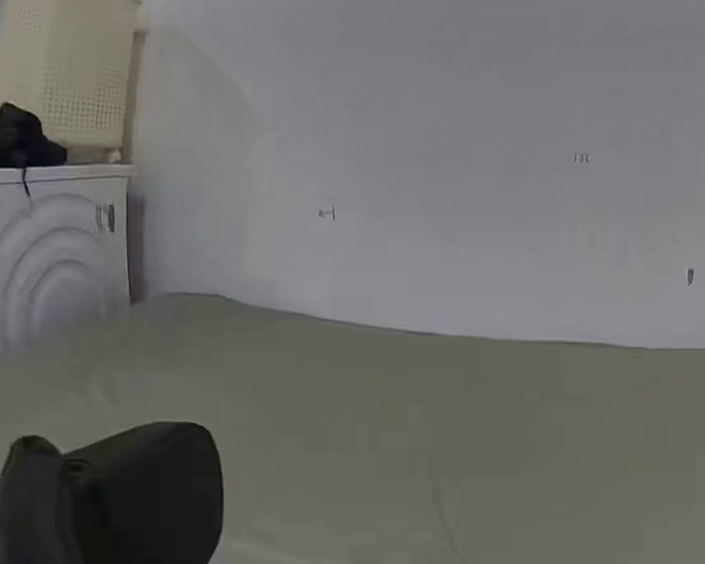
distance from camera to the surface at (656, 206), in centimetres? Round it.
98

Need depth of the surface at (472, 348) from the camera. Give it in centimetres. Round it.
102

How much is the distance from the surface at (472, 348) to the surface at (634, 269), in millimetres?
476

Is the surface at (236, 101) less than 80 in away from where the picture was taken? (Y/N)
Y

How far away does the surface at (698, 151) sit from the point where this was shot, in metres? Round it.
0.91

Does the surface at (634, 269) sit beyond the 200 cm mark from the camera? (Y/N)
N

